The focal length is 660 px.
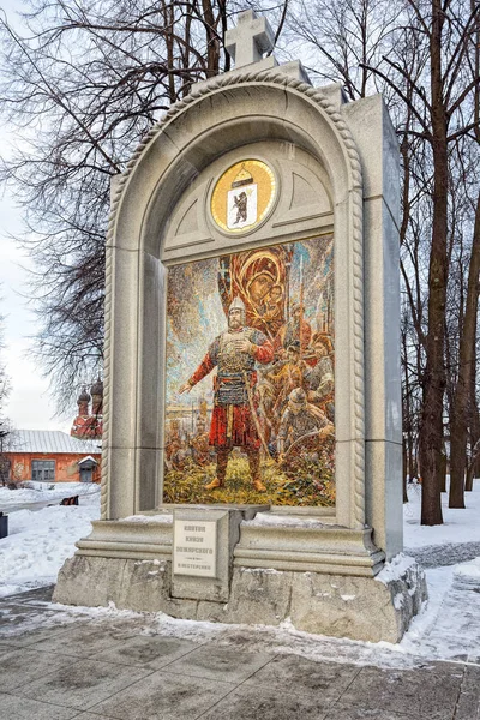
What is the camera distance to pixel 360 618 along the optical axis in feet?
18.2

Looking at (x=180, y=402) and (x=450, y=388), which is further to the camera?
(x=450, y=388)

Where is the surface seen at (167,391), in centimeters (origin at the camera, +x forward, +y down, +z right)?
(791, 38, -88)

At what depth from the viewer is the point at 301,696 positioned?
13.8 ft

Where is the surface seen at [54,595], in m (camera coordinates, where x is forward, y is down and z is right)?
(7.12, 2.56, -2.01)

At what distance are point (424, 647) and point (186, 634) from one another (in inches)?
79.4

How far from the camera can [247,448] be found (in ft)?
23.8

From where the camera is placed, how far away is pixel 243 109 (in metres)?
7.50

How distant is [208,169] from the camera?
26.6 feet

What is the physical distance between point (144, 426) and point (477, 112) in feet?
55.5

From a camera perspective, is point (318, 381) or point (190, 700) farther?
point (318, 381)

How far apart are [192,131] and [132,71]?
6722mm

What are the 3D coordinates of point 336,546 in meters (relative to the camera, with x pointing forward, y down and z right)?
(5.97, 1.70, 0.88)

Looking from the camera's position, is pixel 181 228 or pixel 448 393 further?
pixel 448 393

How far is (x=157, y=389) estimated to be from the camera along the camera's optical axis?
26.1ft

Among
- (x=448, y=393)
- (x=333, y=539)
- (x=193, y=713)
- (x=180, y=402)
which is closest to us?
(x=193, y=713)

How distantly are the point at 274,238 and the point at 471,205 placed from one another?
1322 cm

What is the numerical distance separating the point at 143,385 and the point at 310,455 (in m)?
2.21

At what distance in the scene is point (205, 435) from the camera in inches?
297

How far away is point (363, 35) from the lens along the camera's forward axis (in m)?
16.8

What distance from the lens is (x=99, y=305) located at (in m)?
15.5

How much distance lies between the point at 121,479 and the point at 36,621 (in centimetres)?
183

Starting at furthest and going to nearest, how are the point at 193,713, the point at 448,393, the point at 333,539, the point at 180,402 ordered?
the point at 448,393, the point at 180,402, the point at 333,539, the point at 193,713
